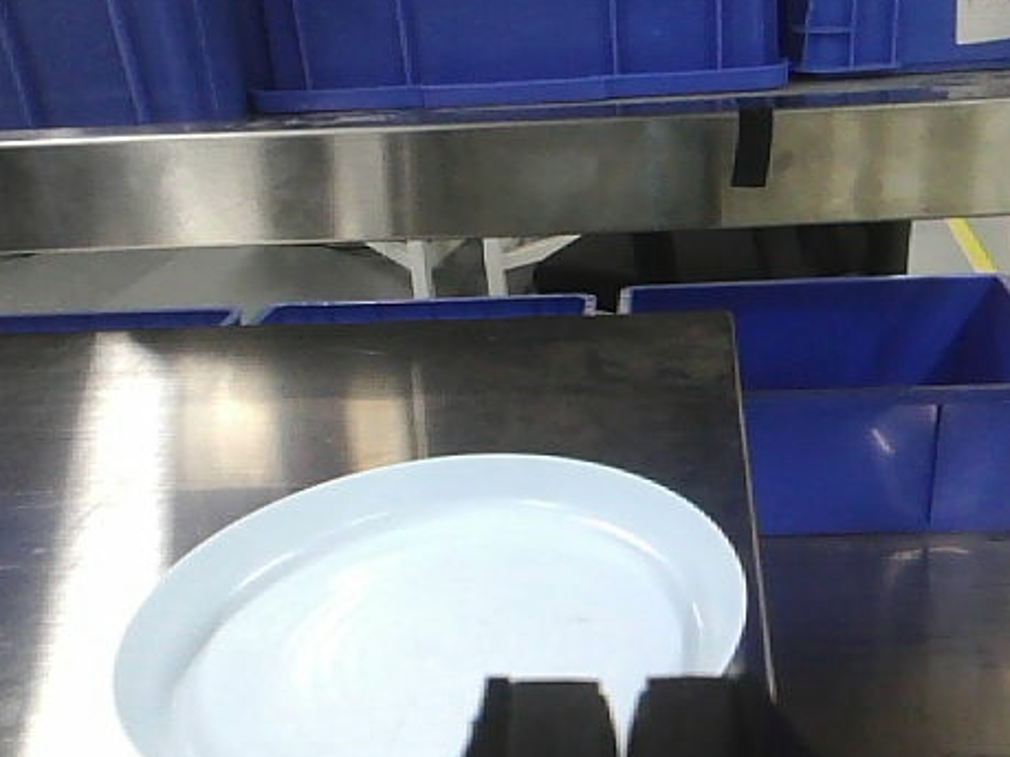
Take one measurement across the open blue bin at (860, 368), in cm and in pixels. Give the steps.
Actual span ~ 27.5 cm
Opposite edges: (858, 280), (866, 530)
Span in the image = sqrt((866 - 858)**2 + (530 - 280)**2) = 250 px
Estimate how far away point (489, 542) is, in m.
0.388
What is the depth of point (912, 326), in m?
1.191
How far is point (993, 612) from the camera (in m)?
0.989
